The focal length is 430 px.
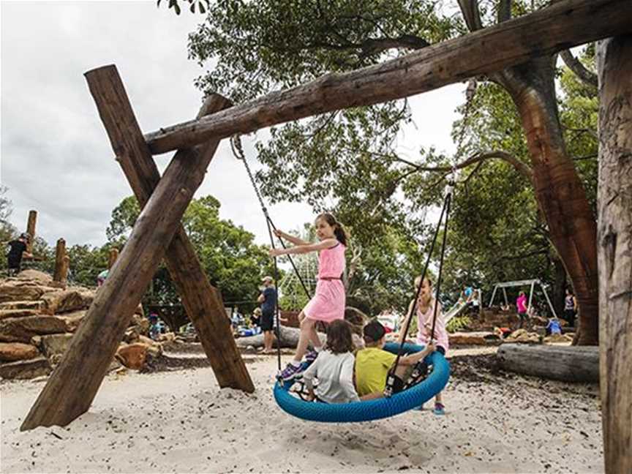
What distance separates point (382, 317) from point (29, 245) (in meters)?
13.8

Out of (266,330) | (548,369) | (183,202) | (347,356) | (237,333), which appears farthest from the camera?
(237,333)

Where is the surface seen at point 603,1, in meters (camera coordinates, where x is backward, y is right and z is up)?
(-2.03, 1.35, 1.10)

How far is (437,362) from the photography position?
9.41ft

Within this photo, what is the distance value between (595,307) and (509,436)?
306 cm

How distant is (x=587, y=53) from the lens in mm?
8453

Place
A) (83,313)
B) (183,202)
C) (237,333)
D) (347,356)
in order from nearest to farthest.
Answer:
(347,356) → (183,202) → (83,313) → (237,333)

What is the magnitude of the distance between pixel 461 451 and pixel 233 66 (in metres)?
6.37

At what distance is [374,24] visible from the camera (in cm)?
653

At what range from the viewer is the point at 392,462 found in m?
2.49

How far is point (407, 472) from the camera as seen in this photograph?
7.64 ft

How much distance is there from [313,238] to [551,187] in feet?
56.1

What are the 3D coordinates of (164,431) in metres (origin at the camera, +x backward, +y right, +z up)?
(-2.98, -1.05, -1.34)

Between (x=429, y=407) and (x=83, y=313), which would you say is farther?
(x=83, y=313)

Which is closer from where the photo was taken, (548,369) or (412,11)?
(548,369)

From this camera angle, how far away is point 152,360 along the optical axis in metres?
6.65

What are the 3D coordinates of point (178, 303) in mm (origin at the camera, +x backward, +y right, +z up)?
(-21156, -6749, -3240)

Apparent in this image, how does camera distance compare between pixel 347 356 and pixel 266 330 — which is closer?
pixel 347 356

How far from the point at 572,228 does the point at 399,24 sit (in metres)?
3.90

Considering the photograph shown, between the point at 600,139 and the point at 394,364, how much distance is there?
1.71 meters

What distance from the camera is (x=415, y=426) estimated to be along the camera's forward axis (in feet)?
10.6

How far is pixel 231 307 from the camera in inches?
856

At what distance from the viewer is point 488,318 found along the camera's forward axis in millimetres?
18047
